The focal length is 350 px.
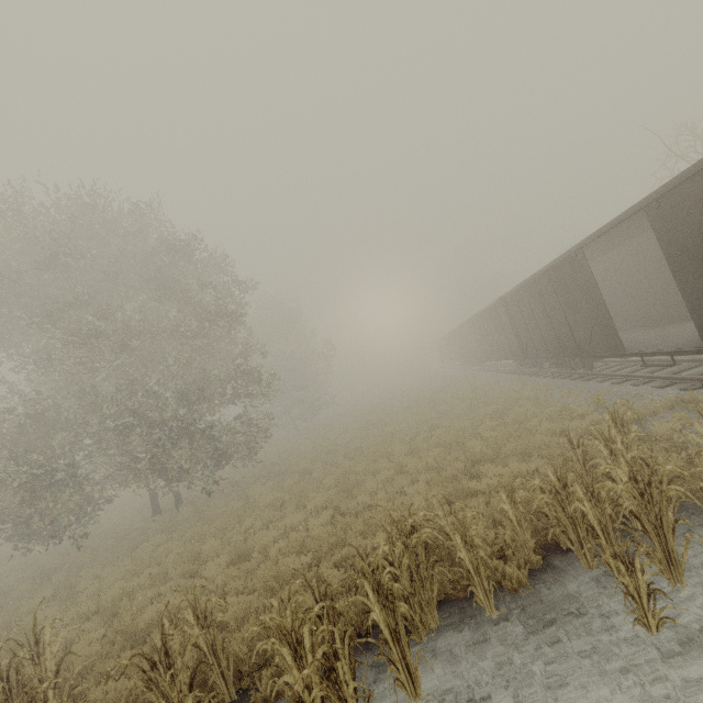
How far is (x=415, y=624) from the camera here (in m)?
5.05

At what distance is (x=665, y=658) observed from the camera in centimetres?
385

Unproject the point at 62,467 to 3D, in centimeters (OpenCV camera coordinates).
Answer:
(-1235, 495, 1500)

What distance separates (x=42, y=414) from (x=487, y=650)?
18824 mm

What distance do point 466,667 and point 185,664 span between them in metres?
3.60

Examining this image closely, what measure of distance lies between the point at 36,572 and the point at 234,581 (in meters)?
14.8

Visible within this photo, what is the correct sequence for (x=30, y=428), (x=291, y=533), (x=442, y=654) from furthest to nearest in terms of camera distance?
1. (x=30, y=428)
2. (x=291, y=533)
3. (x=442, y=654)

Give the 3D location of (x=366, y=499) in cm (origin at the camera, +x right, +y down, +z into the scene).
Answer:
(43, 426, 1013)

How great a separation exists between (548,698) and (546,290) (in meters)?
13.0

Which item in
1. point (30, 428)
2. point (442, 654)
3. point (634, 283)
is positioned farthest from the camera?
point (30, 428)

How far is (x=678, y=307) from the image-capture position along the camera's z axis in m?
12.2

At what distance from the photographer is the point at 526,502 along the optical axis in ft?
23.9

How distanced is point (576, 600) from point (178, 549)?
37.1 feet

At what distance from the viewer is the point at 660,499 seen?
444 cm

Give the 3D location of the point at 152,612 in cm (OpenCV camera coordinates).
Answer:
(-439, 574, 773)

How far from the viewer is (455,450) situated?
457 inches

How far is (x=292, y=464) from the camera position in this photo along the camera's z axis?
1942cm

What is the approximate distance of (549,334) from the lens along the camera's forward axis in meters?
15.0

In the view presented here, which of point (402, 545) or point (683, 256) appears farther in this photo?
point (683, 256)

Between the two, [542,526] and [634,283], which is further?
[634,283]

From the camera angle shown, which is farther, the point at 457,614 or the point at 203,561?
the point at 203,561

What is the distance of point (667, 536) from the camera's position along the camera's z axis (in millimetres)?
4484

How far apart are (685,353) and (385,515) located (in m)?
8.09
